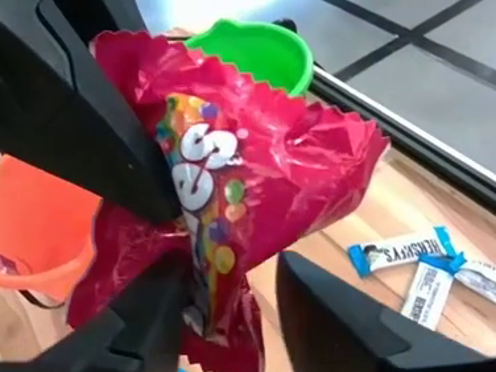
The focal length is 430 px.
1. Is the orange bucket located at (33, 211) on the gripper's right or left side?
left
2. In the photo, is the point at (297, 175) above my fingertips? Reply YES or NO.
YES
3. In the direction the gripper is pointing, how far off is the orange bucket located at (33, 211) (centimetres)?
32.5 centimetres
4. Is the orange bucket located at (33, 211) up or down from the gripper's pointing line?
down
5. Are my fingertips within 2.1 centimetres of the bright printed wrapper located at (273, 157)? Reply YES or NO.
NO
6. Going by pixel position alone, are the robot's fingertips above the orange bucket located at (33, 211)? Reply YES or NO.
NO
